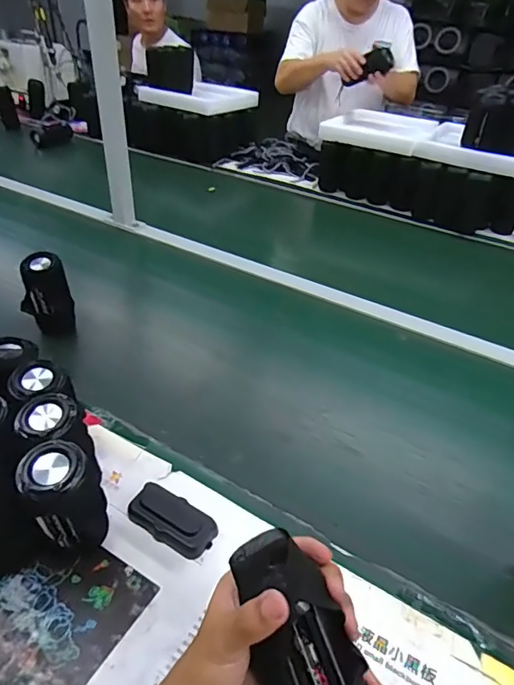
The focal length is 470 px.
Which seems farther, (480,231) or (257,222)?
(257,222)

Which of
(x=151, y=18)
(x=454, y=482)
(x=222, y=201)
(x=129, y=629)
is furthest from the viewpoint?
(x=151, y=18)

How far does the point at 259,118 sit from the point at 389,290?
82.7cm

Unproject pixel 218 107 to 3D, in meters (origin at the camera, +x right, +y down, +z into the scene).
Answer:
(-0.137, -0.835, 1.657)

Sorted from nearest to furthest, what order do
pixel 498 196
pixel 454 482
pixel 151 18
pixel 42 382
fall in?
pixel 42 382 → pixel 454 482 → pixel 498 196 → pixel 151 18

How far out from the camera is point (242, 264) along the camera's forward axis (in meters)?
1.255

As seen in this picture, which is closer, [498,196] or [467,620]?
[467,620]

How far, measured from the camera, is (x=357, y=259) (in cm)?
177.6

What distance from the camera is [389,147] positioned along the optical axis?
1.366 m

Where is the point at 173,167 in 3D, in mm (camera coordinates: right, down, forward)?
(-274, -576, 1536)

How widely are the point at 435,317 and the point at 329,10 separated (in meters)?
1.137

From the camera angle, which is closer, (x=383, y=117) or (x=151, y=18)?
(x=383, y=117)

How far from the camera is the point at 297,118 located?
181.7 centimetres

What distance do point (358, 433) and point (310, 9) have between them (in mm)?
1577

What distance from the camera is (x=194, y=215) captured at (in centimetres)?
167.9

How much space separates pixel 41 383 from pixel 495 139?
4.171 feet

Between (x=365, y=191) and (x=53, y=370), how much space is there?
3.971 feet

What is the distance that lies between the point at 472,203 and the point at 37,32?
200.6 cm

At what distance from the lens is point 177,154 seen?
170.6 cm

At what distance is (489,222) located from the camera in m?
1.319

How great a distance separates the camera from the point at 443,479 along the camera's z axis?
26.33 inches

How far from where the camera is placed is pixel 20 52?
6.746ft

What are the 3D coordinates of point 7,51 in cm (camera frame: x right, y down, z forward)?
(-109.0, -127.2, 204.3)
